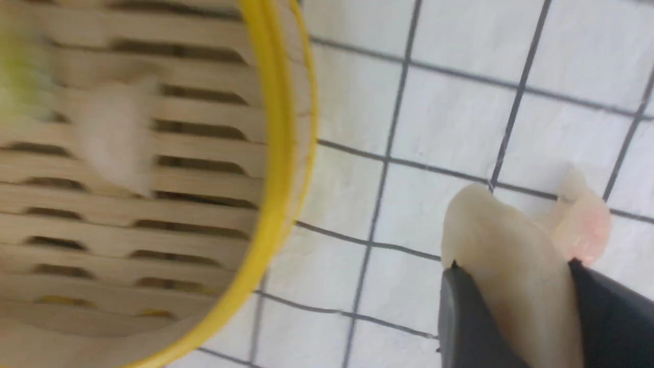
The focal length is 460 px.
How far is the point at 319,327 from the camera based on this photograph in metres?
0.230

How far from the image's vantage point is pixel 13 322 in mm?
206

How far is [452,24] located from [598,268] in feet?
0.409

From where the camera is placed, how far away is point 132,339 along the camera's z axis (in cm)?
20.3

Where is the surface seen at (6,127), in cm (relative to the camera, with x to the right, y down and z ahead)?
(-13.2, -2.6, 18.6)

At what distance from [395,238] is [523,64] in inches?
3.54

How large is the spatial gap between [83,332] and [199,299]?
5.4cm

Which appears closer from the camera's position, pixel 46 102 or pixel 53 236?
pixel 46 102

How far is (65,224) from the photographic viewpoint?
0.659 feet

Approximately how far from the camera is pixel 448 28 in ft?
0.589

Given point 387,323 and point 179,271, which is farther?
point 387,323

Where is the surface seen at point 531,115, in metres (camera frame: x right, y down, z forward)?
(0.079, -0.031, 0.189)

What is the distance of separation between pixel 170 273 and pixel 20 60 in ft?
0.335

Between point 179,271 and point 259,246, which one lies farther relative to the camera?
point 179,271

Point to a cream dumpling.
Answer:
(511, 276)

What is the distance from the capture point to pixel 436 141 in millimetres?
196

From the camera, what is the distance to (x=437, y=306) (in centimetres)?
22.1

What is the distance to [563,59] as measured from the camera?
180 mm
